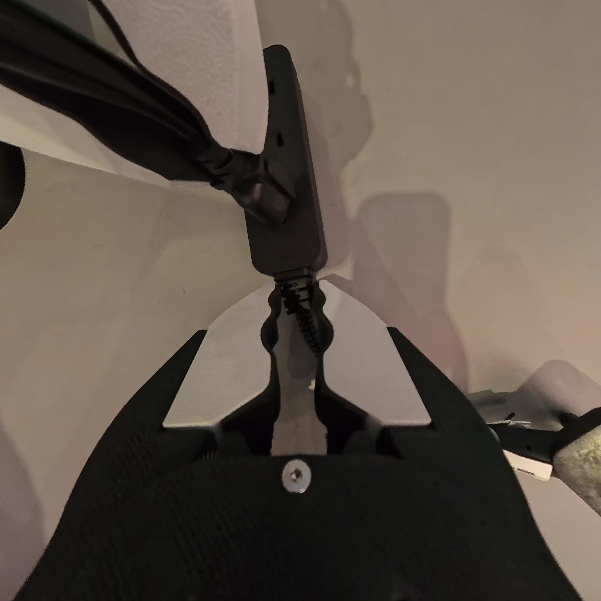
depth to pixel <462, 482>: 5cm
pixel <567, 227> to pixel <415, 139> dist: 9cm
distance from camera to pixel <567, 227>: 12cm
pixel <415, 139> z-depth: 14cm
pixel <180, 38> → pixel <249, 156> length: 4cm
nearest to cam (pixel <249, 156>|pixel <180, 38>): pixel <180, 38>
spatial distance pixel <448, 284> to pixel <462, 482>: 10cm
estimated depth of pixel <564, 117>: 12cm
